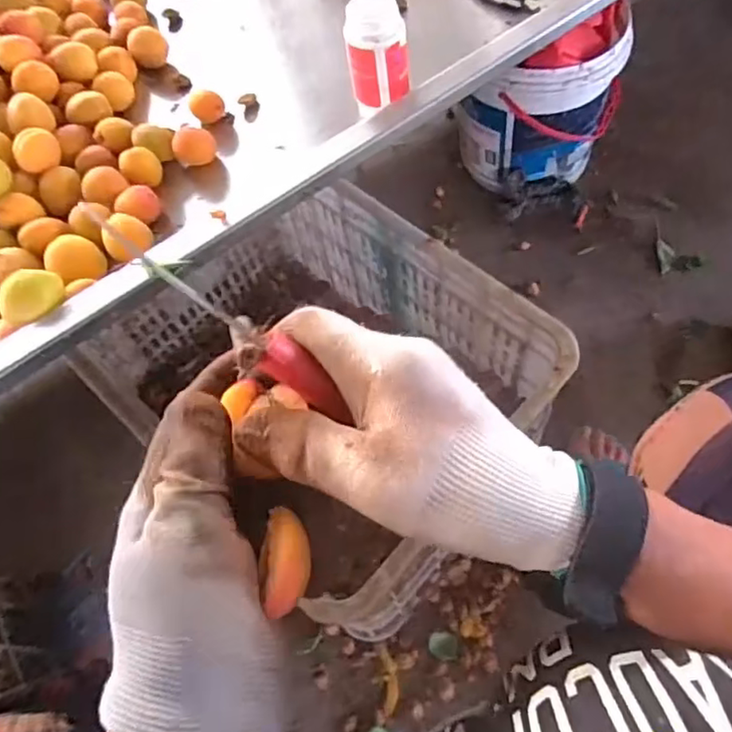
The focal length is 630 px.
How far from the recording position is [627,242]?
0.926 meters

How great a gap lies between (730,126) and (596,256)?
0.390 meters

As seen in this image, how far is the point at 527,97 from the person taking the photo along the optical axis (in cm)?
83.3

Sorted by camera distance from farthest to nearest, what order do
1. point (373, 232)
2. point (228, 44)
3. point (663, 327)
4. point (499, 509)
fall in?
point (228, 44) → point (663, 327) → point (373, 232) → point (499, 509)

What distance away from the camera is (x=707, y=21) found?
111.8 cm

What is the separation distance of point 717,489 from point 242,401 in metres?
0.273

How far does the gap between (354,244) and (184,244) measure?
1.133 ft

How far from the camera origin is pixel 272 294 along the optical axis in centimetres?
98.5

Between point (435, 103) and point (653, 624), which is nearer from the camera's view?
point (653, 624)

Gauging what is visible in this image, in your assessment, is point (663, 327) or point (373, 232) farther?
point (663, 327)

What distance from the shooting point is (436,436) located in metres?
0.225

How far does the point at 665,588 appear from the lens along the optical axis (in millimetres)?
222

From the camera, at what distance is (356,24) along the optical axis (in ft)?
1.699

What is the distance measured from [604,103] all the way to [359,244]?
0.444 m

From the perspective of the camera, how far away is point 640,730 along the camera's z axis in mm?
190

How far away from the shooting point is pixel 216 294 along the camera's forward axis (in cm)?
93.4

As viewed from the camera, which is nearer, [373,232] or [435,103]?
[435,103]

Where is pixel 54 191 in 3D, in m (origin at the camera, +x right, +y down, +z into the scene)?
(-0.268, -0.151, 0.556)

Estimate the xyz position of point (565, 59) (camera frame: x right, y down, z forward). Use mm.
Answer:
(260, -400, 786)

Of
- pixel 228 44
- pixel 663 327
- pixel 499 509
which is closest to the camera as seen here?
pixel 499 509

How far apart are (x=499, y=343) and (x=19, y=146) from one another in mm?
497

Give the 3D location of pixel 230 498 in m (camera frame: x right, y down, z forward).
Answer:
(-0.050, 0.049, 0.239)

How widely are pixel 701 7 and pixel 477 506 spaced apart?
4.234 feet
